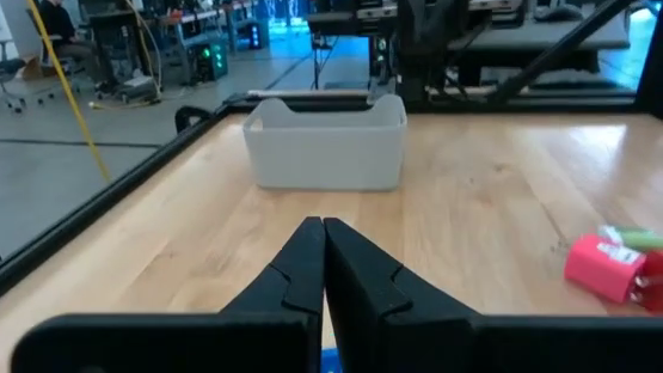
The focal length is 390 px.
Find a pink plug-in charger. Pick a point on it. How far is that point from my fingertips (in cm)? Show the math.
Where the fingertips would meet: pixel (321, 229), depth ≈ 11.0 cm
Pink plug-in charger: pixel (605, 264), depth ≈ 28.1 cm
Ahead = object depth - fingertip depth = 28.1 - 11.0 = 17.1 cm
Right of the fingertips ≈ 22.6 cm
Down from the fingertips ≈ 5.7 cm
Straight-line distance = sqrt(ahead^2 + right^2 + down^2) = sqrt(17.1^2 + 22.6^2 + 5.7^2) = 28.9 cm
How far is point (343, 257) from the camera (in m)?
0.08
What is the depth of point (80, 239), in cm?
42.5
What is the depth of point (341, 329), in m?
0.08
